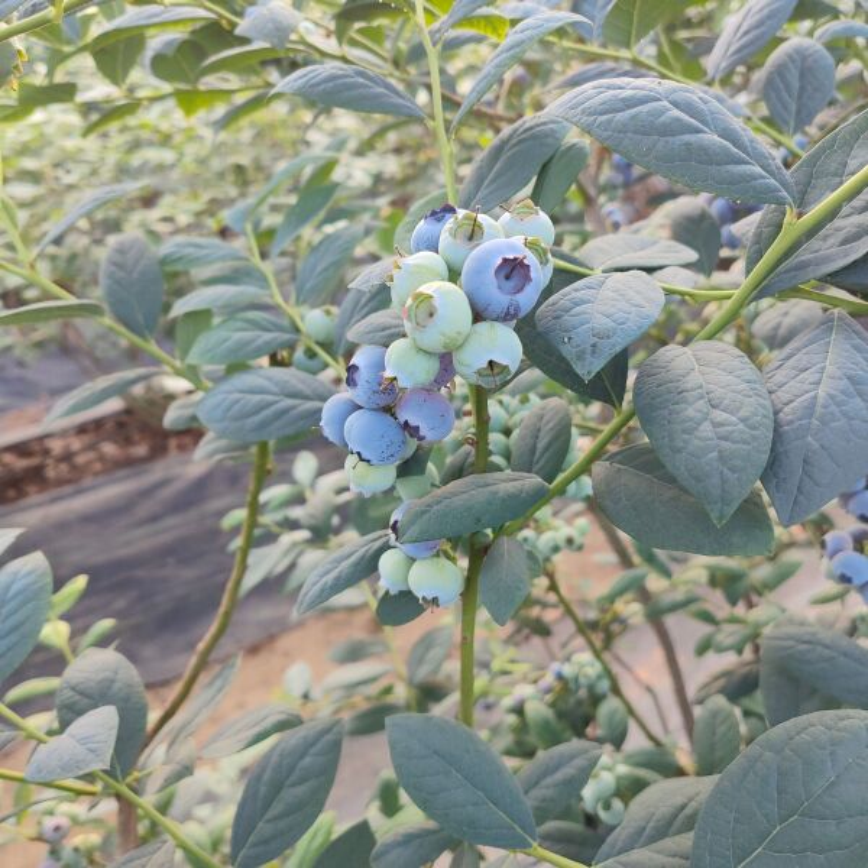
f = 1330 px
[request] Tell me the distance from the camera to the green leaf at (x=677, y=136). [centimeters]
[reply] About 28.9 cm.
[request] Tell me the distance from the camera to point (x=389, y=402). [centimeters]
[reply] About 31.4 cm.
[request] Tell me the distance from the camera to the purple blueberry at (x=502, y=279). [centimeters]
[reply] About 28.0 cm.
